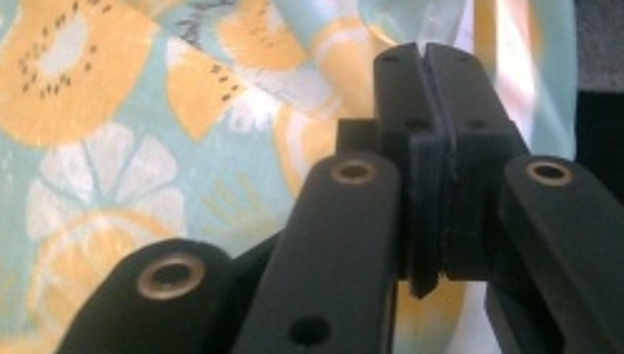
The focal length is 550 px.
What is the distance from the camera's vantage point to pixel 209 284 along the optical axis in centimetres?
6.5

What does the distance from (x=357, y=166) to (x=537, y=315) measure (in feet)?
0.115

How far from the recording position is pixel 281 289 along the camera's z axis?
0.061 metres

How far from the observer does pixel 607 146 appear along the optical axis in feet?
1.032

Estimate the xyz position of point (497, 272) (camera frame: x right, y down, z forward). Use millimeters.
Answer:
(31, 16, 87)

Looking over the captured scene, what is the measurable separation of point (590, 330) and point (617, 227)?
1.7 cm

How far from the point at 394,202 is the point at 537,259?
20 millimetres

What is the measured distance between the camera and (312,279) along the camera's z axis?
62mm

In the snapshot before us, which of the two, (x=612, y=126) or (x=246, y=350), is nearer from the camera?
(x=246, y=350)

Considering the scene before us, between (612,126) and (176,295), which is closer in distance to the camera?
(176,295)

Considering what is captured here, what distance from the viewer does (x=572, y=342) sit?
5.9cm

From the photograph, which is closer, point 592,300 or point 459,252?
point 592,300

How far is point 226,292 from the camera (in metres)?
0.065

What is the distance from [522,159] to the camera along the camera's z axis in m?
0.081

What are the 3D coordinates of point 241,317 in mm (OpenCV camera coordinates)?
(-8, 17, 69)

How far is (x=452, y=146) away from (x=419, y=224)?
14 mm

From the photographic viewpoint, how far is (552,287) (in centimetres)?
6.3
